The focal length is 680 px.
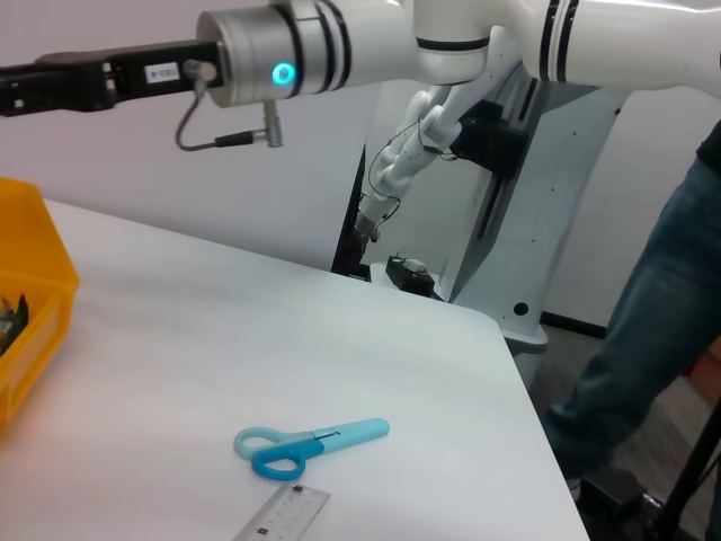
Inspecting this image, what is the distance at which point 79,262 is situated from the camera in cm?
63.5

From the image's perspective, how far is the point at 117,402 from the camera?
0.46m

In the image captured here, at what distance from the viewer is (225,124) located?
75.0 centimetres

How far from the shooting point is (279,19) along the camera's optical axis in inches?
18.20

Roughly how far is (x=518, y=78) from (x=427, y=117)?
0.992 ft

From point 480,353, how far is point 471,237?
1.43 m

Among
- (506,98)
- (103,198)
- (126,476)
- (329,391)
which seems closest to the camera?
(126,476)

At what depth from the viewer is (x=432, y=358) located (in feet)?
2.10

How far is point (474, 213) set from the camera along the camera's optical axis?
208.0cm

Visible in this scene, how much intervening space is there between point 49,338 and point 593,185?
269.4 centimetres

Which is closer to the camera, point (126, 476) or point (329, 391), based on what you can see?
point (126, 476)

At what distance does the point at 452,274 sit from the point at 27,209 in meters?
1.81

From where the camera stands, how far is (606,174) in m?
2.81

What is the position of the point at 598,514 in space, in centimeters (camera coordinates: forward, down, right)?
(167.0, 58.1, 59.1)

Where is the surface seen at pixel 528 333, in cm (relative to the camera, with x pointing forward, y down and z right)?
(213.7, 18.5, 54.5)

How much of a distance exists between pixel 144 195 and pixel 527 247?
1463 millimetres

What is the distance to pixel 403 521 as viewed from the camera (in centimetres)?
42.0

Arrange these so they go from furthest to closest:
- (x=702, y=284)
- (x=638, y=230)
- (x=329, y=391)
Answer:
1. (x=638, y=230)
2. (x=702, y=284)
3. (x=329, y=391)

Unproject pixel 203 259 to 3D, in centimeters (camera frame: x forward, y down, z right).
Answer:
(71.7, -1.4, -15.6)

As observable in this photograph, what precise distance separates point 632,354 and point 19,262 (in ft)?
4.08

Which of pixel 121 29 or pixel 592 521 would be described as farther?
pixel 592 521

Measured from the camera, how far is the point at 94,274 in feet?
2.03

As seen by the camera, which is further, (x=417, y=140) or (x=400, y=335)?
(x=417, y=140)
